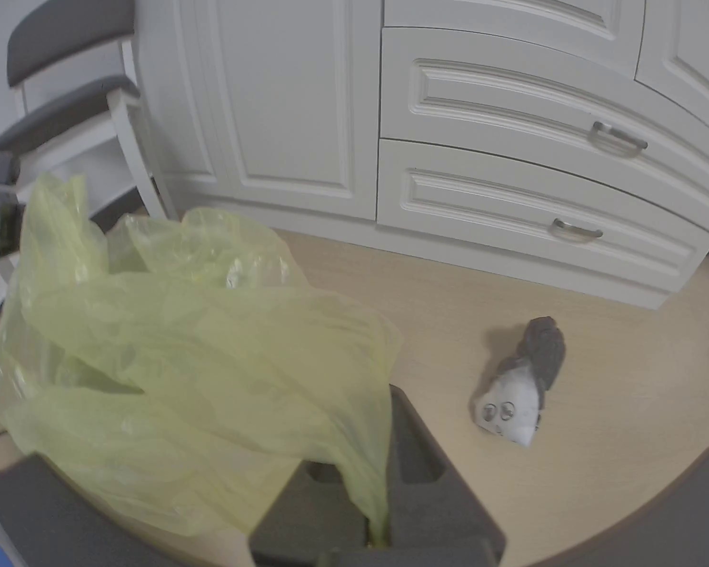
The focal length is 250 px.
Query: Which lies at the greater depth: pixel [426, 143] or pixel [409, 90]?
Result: pixel [426, 143]
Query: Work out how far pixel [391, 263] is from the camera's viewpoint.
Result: It's about 55.2 cm away.
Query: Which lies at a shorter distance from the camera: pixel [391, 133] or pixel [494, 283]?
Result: Should be pixel [391, 133].
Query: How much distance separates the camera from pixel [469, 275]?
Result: Around 51.3 cm.
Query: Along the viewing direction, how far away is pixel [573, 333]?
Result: About 38.6 cm from the camera.
